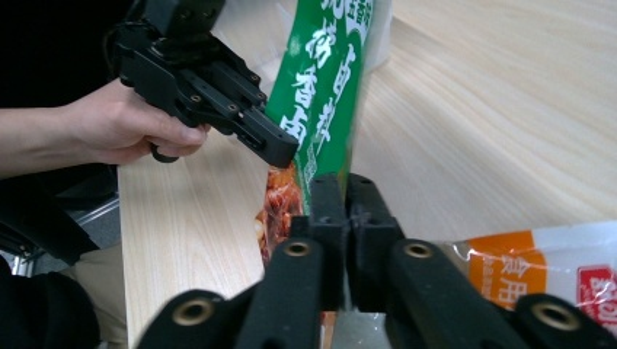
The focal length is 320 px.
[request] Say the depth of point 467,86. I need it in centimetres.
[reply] Roughly 31 centimetres from the viewpoint.
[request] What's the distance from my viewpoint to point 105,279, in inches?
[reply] It's 15 inches away.
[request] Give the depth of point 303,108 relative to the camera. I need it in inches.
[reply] Maybe 7 inches.
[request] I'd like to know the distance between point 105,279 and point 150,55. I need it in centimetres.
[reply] Roughly 31 centimetres.
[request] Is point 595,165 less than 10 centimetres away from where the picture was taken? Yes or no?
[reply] No.
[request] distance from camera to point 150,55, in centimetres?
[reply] The depth is 20 centimetres.
